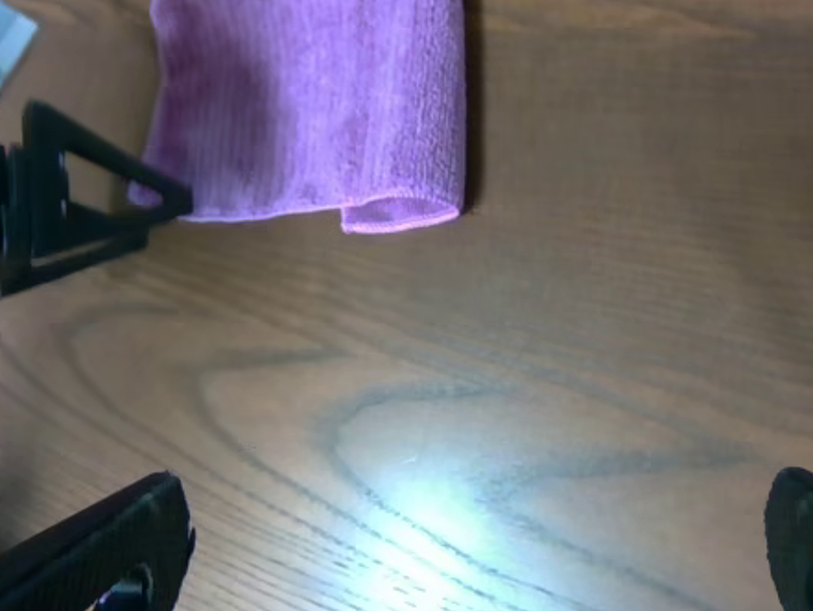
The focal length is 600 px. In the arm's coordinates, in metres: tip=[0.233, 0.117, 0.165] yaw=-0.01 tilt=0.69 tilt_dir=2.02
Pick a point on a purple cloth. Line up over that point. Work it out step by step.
Purple cloth: at (312, 106)
Going straight down, the gripper lands at: (611, 448)
Offset right in the picture ≈ -0.160 m
Offset up in the picture ≈ 0.185 m
Picture right, in the arm's axes = (cos(yaw), sin(yaw)) = (cos(-0.01), sin(-0.01)) = (1.000, -0.010)
Picture up, in the arm's axes = (-sin(yaw), cos(yaw)) = (0.010, 1.000)
Move = offset right × picture right + offset up × picture up = -0.160 × (1.000, -0.010) + 0.185 × (0.010, 1.000) = (-0.158, 0.187) m
New position = tip + move = (0.233, 0.117) + (-0.158, 0.187) = (0.075, 0.304) m
Length of the move = √((-0.158)² + 0.187²) = 0.245 m
Lined up before the move (within 0.02 m)? 0.245 ≥ 0.02, so no
